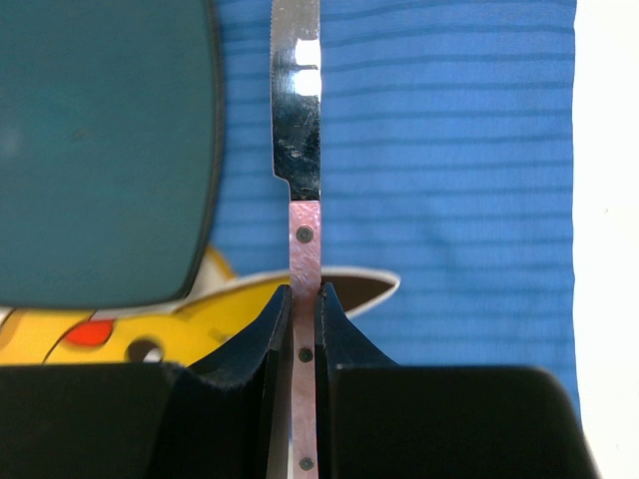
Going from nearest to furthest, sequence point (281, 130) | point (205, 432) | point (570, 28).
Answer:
1. point (205, 432)
2. point (281, 130)
3. point (570, 28)

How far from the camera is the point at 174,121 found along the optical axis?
0.176 metres

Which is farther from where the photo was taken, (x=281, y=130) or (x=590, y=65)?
(x=590, y=65)

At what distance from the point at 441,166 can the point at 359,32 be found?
0.070 meters

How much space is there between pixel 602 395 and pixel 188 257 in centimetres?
20.4

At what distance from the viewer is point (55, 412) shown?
3.1cm

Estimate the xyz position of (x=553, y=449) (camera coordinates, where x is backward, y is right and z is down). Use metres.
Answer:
(-0.029, 0.017, 0.016)

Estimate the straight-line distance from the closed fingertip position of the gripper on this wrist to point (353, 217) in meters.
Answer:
0.050

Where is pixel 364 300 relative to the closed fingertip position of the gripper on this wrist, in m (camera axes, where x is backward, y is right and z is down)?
(-0.037, 0.026, 0.008)

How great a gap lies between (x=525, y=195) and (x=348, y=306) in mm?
94

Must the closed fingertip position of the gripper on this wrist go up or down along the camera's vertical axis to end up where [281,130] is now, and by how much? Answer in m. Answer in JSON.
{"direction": "up", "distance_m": 0.057}

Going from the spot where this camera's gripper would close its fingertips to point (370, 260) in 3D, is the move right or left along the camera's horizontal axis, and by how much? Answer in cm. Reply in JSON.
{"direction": "right", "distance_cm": 2.8}

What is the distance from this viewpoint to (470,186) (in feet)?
0.580

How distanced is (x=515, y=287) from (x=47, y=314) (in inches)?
9.14

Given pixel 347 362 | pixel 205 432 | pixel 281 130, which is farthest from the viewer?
pixel 281 130

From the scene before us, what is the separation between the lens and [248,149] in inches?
7.25

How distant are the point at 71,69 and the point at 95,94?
0.052 feet

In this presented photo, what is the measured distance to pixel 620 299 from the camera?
18.1 centimetres

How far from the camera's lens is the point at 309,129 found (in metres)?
0.134

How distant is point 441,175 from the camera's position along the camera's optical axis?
17.8 cm

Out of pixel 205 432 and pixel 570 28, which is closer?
pixel 205 432

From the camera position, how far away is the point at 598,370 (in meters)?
0.184

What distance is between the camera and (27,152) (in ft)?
0.610

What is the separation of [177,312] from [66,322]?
0.061m

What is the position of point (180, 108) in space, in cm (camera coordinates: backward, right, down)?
(-17.5, -6.3, -6.0)

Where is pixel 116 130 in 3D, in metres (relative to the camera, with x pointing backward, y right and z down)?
(-0.180, -0.094, -0.052)
